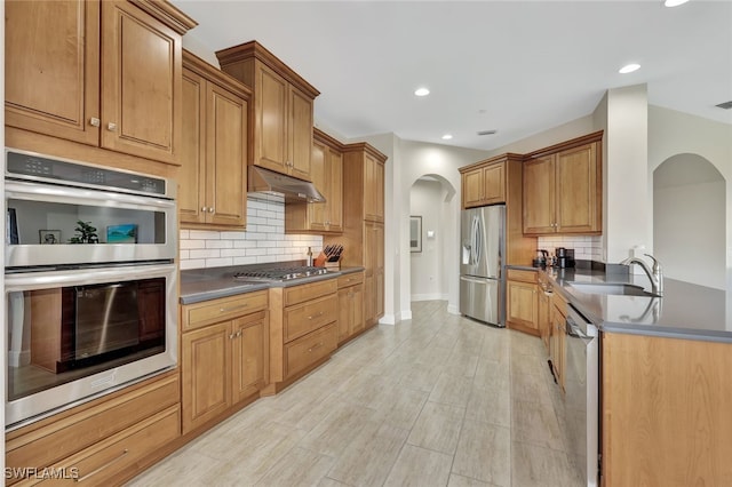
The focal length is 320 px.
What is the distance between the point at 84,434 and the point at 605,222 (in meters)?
4.66

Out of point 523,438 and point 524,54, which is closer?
point 523,438

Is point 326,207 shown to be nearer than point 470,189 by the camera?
Yes

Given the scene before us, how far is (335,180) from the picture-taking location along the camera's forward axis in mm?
4195

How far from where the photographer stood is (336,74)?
3.16m

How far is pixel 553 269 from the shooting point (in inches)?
159

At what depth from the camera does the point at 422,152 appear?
17.6 feet

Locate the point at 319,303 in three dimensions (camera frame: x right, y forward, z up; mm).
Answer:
(-459, 3129, -595)

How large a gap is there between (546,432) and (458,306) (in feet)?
11.5

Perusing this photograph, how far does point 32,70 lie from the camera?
1.26 metres

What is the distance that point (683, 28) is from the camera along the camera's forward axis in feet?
8.07

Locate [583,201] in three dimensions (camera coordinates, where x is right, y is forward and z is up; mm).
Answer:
(2682, 3887, 514)

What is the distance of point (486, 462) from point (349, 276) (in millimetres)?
2372

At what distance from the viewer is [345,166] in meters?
4.36

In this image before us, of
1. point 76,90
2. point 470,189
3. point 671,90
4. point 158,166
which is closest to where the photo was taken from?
point 76,90

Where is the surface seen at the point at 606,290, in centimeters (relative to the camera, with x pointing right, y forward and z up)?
(211, 277, -42)

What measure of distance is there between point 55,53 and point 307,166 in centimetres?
206

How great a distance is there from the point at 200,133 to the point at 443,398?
2.76 metres

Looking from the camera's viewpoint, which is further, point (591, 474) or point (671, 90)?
point (671, 90)

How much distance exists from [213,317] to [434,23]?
264 centimetres

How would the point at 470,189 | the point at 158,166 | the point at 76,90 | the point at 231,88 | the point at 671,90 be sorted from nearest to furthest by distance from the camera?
the point at 76,90 < the point at 158,166 < the point at 231,88 < the point at 671,90 < the point at 470,189

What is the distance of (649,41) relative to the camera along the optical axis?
8.63ft

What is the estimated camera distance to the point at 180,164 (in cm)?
186
